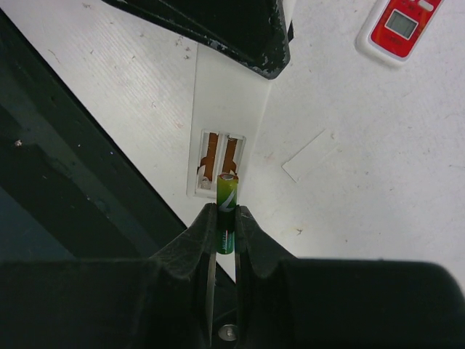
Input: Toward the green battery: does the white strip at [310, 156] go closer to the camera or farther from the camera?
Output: closer
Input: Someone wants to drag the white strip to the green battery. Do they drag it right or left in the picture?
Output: left
